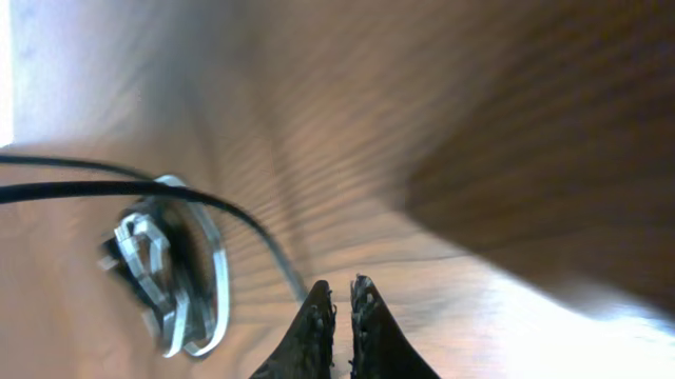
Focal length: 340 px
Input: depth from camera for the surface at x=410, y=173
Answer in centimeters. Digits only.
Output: 11.2
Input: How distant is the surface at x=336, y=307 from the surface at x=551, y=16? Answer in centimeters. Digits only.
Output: 12.7
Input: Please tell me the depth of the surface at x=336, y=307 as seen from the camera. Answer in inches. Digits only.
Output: 5.9
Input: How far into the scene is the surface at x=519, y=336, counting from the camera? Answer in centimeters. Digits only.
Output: 10.0
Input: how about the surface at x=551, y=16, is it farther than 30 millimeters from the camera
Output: Yes.
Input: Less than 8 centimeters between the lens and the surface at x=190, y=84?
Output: No.
